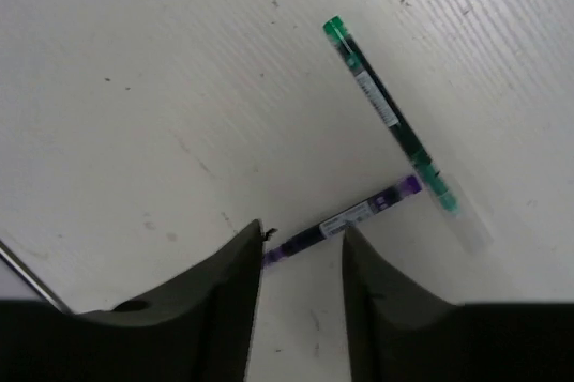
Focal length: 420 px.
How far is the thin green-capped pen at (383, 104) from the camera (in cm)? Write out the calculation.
Real size ~ 11.7 cm
Edge pixels: (329, 20), (454, 213)
Apparent size = sqrt((454 - 329)**2 + (213 - 20)**2) = 230 px
Distance from the camera = focal length * real size / apparent size = 420 * 11.7 / 230 = 21.4 cm
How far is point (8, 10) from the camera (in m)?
0.232
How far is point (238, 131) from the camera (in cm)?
23.0
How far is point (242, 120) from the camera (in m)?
0.228
